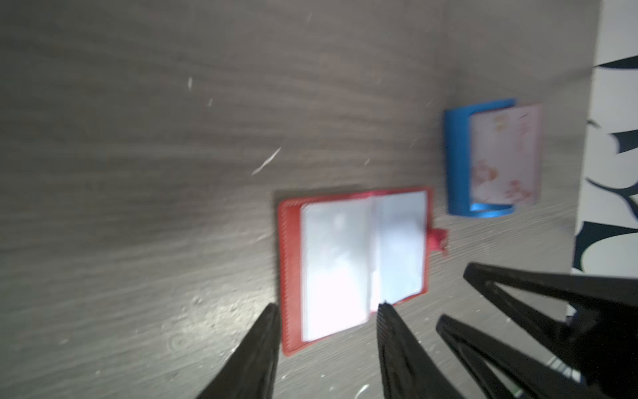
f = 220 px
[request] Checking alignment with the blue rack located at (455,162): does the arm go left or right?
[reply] right
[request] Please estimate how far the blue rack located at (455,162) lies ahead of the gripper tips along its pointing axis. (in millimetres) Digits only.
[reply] 152
